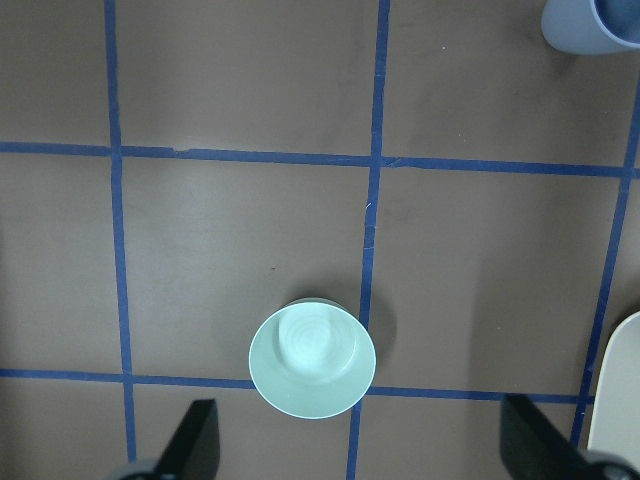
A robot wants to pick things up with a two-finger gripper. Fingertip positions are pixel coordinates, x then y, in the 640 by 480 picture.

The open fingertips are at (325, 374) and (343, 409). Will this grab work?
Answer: Yes

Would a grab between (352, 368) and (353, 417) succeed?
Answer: No

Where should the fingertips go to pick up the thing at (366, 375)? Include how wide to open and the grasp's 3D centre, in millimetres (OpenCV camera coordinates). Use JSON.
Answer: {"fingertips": [[347, 354], [382, 357]], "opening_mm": 36, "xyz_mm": [39, 120, 466]}

